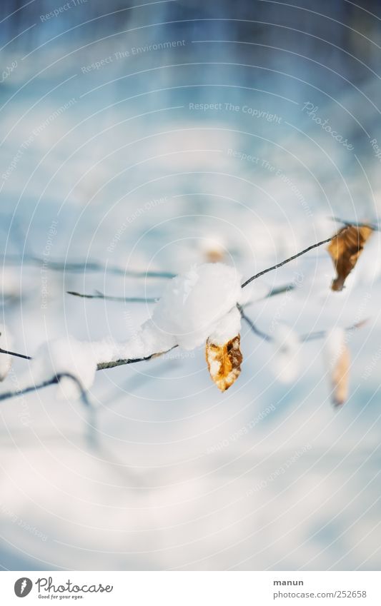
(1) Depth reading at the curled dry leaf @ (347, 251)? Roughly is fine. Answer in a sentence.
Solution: The curled dry leaf @ (347, 251) is at a depth of 0.53 meters.
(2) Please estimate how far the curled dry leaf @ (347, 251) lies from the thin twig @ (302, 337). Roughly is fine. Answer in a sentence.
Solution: The distance separating the curled dry leaf @ (347, 251) and the thin twig @ (302, 337) is roughly 0.07 meters.
